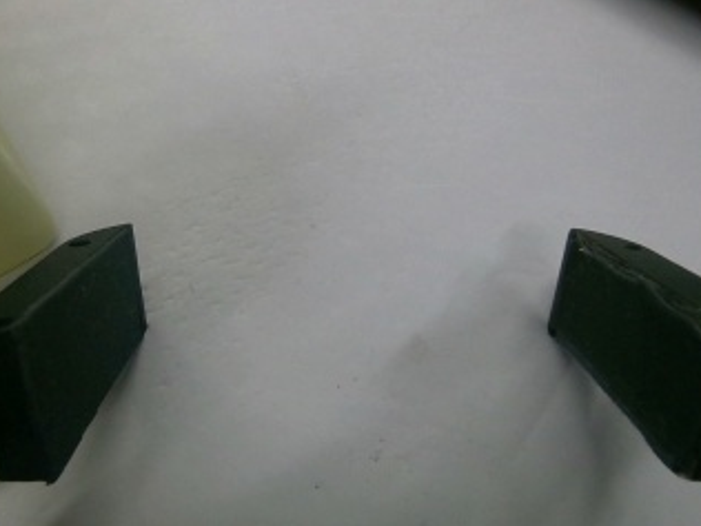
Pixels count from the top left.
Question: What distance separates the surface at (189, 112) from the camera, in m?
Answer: 0.122

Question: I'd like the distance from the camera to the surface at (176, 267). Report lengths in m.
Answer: 0.103

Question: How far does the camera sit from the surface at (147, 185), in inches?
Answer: 4.4

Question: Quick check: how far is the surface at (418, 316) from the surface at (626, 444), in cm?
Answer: 4.6

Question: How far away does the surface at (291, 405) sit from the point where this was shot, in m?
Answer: 0.093

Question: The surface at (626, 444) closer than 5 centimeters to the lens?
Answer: no

